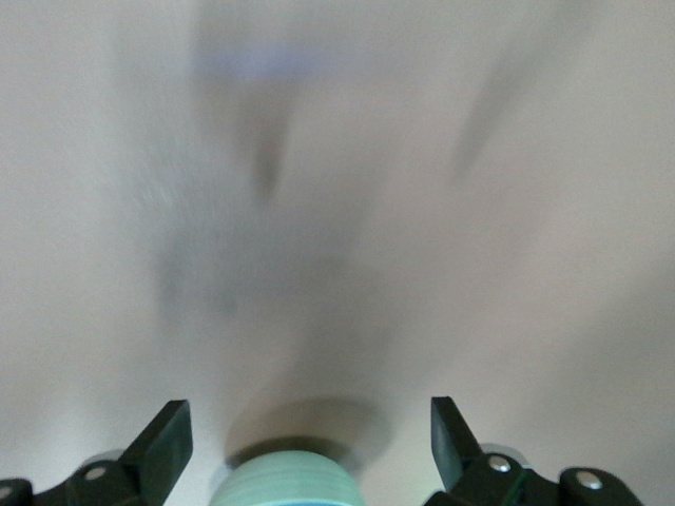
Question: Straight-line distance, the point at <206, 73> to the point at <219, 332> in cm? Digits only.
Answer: 14.2

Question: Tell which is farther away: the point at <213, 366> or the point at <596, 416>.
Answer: point at <596, 416>

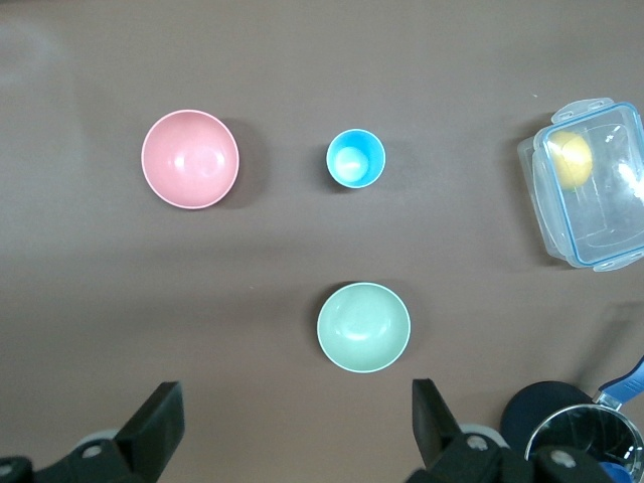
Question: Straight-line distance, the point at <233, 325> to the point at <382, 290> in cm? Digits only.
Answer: 23.9

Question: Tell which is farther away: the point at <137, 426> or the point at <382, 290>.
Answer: point at <382, 290>

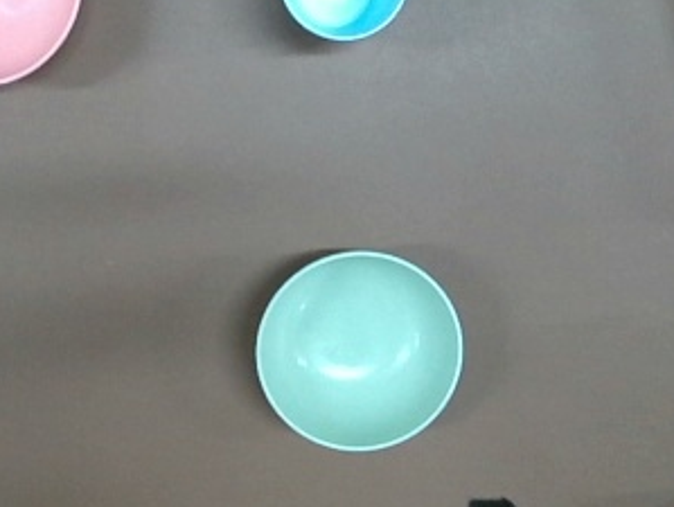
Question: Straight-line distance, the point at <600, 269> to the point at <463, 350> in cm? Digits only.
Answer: 11.2

